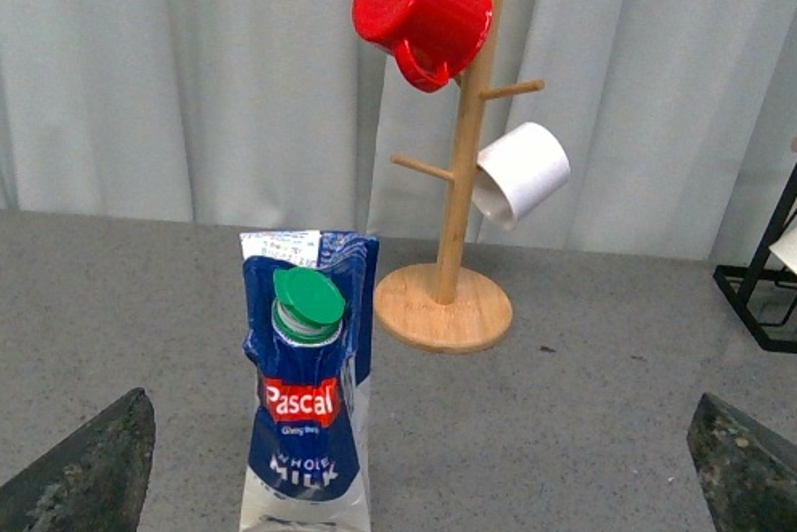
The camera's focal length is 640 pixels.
Estimate how much forward motion is left before the fingertips draw even with the cup at [425, 12]. Measure in inches. Number only. 14.1
Are the gripper and the cup at [425, 12] aligned to within 0.9 inches? No.
